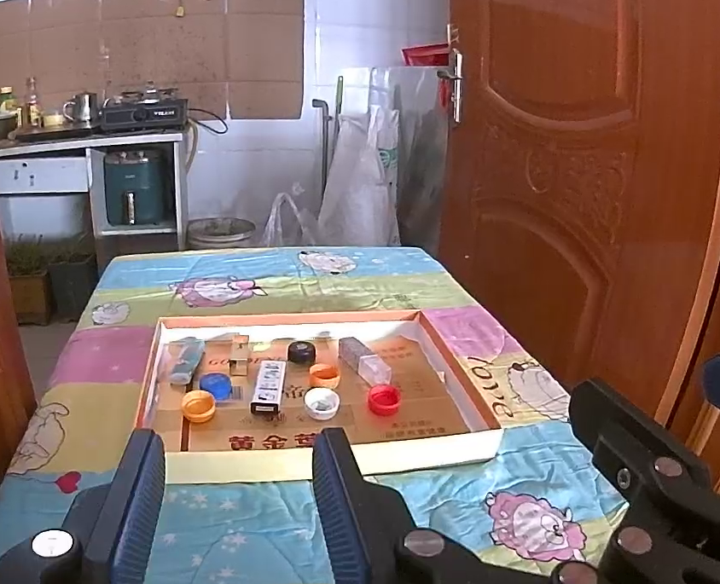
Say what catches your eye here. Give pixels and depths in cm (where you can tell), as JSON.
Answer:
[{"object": "orange ring", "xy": [325, 373]}, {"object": "shallow cardboard tray", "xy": [470, 446], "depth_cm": 41.2}, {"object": "small white box", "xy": [270, 386], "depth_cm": 46.8}, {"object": "open wooden door", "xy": [572, 54], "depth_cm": 80.6}]

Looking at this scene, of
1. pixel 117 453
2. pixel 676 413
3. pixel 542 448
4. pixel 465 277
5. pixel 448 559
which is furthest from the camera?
pixel 465 277

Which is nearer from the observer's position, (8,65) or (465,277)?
(465,277)

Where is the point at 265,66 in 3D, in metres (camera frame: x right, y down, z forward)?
(-0.380, -1.003, 2.151)

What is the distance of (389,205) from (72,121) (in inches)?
55.46

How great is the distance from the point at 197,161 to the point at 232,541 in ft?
6.898

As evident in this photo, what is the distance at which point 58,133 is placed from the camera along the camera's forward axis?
1.581m

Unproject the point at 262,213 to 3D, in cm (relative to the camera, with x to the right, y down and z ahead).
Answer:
(-44.0, -36.0, 234.9)

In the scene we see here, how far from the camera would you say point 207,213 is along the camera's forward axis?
228.2cm

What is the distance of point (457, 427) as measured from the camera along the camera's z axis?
0.467 m

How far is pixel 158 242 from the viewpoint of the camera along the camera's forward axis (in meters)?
1.918

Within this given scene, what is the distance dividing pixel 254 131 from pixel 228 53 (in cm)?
37.9

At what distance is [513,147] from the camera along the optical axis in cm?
104.3

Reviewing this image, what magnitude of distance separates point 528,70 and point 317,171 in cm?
151.0

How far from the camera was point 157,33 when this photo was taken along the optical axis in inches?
77.41

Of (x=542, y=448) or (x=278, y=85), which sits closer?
(x=542, y=448)

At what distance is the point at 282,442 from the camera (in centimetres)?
42.4

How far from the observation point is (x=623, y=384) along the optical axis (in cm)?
76.8
